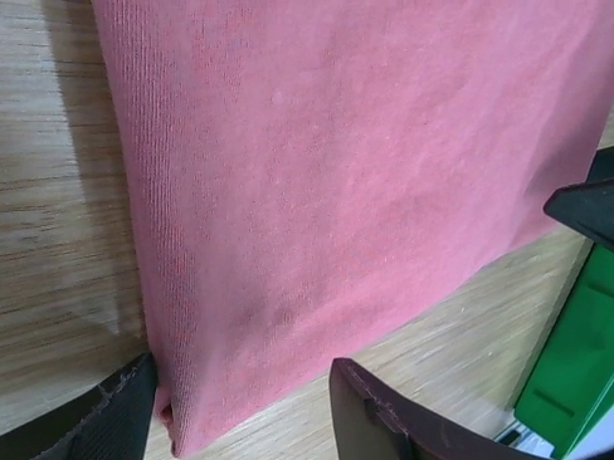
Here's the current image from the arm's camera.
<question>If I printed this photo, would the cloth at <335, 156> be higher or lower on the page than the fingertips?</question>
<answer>higher</answer>
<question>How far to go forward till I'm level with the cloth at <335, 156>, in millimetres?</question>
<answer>approximately 43 mm</answer>
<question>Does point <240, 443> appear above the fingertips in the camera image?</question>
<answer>no</answer>
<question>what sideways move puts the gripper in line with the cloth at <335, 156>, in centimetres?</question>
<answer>right 2.7 cm</answer>
